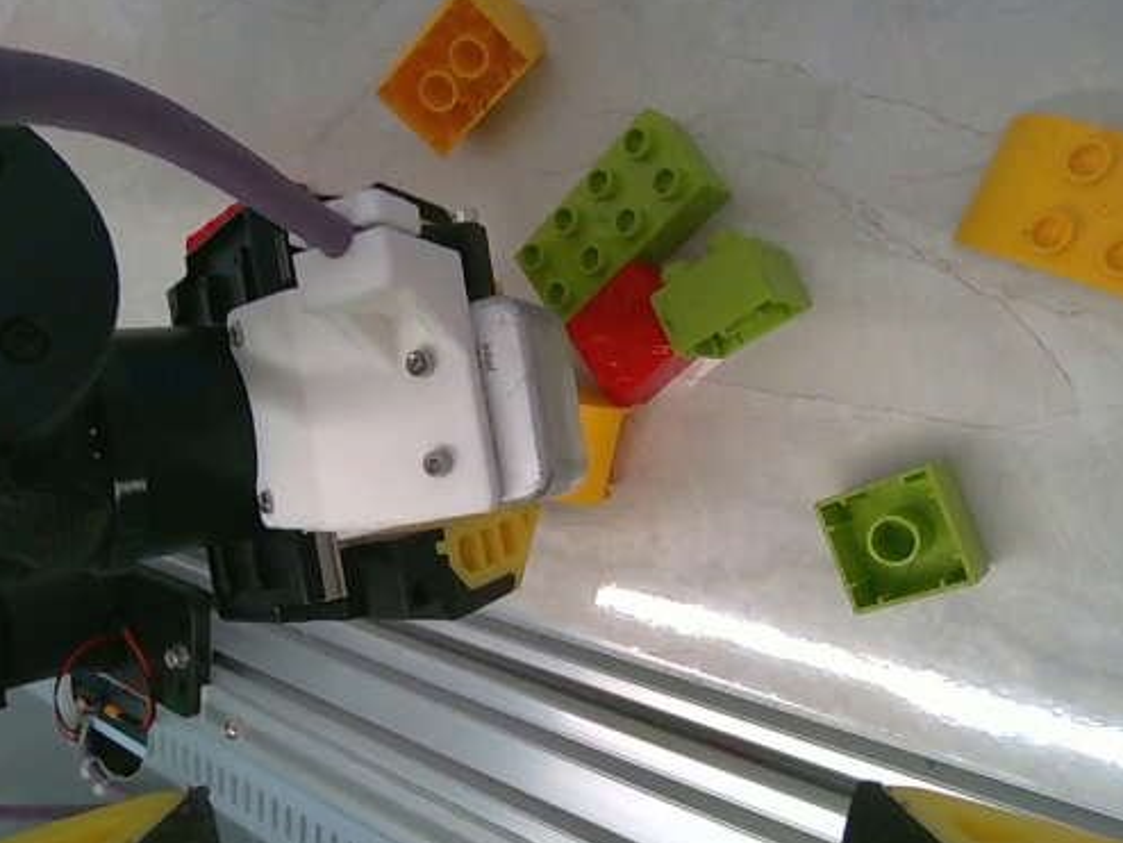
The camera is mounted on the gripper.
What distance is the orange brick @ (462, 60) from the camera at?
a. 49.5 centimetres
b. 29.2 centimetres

b

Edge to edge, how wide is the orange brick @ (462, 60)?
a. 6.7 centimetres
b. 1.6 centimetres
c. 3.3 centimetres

c

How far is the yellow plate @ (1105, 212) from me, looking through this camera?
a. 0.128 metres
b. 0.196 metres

b

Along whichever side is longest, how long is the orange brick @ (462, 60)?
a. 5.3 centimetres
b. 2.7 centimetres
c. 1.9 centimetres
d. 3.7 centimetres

a

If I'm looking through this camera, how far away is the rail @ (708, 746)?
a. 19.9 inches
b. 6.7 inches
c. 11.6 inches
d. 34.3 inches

c

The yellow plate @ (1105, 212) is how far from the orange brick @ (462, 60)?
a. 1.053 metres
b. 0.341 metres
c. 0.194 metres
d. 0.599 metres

c

